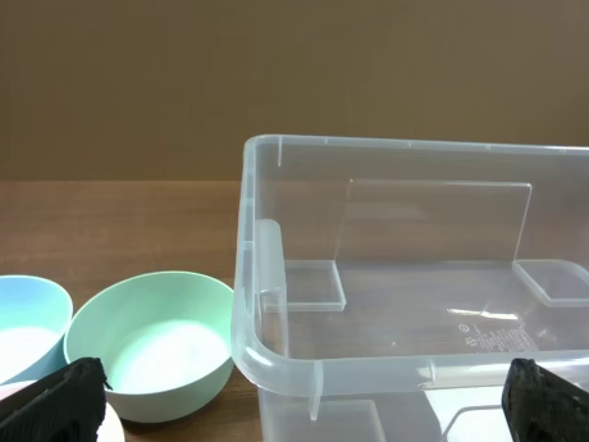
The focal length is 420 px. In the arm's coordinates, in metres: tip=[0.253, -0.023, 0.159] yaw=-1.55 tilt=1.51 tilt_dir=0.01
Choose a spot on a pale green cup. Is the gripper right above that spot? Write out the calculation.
Pale green cup: pixel (150, 326)
Going straight down, the gripper lands: below the picture
Offset right in the picture ≈ -0.115 m
Offset up in the picture ≈ 0.188 m
Picture right, in the arm's axes = (cos(yaw), sin(yaw)) = (cos(-1.55), sin(-1.55)) = (0.021, -1.000)
Picture up, in the arm's axes = (-sin(yaw), cos(yaw)) = (1.000, 0.021)
Move = offset right · picture right + offset up · picture up = -0.115 · (0.021, -1.000) + 0.188 · (1.000, 0.021) = (0.186, 0.119) m
Goal = tip + move = (0.253, -0.023) + (0.186, 0.119) = (0.439, 0.096) m
Distance to move = √(0.186² + 0.119²) = 0.221 m
Lined up (within 0.02 m)? 0.221 ≥ 0.02, so no
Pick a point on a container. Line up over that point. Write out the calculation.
Container: pixel (443, 258)
Going straight down, the gripper lands: below the picture
Offset right in the picture ≈ 0.156 m
Offset up in the picture ≈ 0.303 m
Picture right, in the arm's axes = (cos(yaw), sin(yaw)) = (cos(-1.55), sin(-1.55)) = (0.021, -1.000)
Picture up, in the arm's axes = (-sin(yaw), cos(yaw)) = (1.000, 0.021)
Move = offset right · picture right + offset up · picture up = 0.156 · (0.021, -1.000) + 0.303 · (1.000, 0.021) = (0.306, -0.150) m
Goal = tip + move = (0.253, -0.023) + (0.306, -0.150) = (0.559, -0.173) m
Distance to move = √(0.306² + (-0.150)²) = 0.341 m
Lined up already (within 0.02 m)? 0.341 ≥ 0.02, so no
